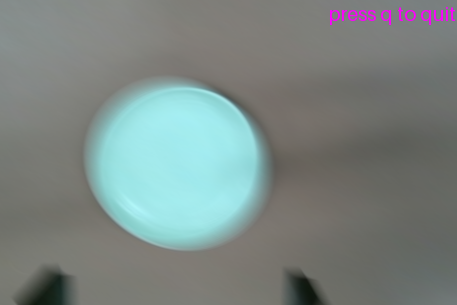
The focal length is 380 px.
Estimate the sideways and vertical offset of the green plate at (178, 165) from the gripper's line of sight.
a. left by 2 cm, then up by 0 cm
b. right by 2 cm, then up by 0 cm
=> a. left by 2 cm, then up by 0 cm
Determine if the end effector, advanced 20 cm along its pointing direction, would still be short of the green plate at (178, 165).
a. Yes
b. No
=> a. Yes
